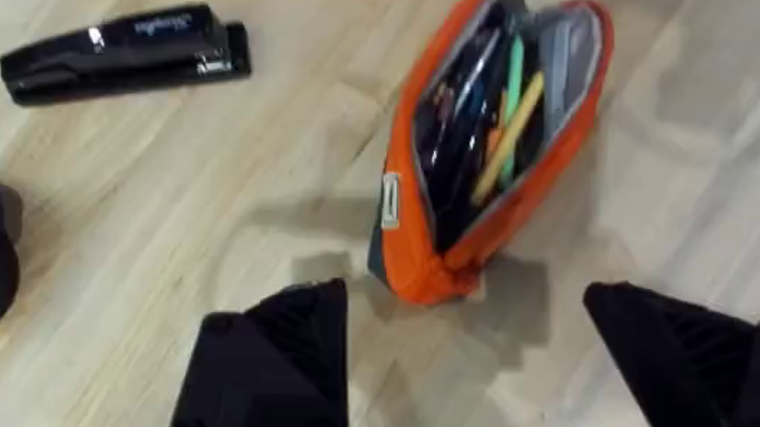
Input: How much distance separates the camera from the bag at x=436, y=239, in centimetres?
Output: About 32.0 centimetres
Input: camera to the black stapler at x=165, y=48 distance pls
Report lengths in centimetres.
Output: About 35.3 centimetres
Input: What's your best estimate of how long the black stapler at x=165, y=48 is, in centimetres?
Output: About 17.5 centimetres
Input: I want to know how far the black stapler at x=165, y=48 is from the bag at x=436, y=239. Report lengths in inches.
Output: About 8.7 inches
